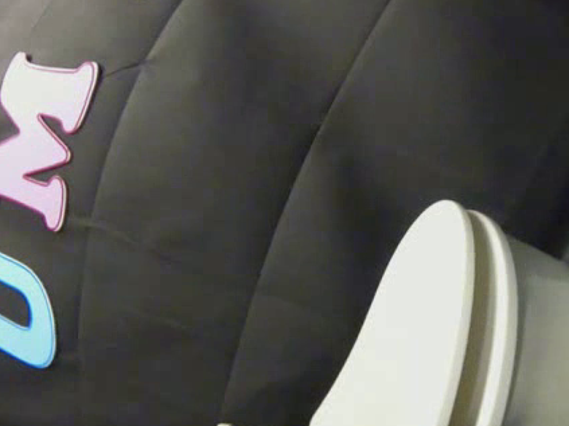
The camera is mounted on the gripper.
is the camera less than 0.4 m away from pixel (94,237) No.
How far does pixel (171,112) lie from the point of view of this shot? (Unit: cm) It's 76.2 cm away.
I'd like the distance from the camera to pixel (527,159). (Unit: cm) Estimated at 66.7 cm.
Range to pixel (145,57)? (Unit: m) Roughly 0.752 m.
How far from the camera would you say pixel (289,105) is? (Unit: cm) Around 72.3 cm.
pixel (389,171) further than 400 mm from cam Yes.
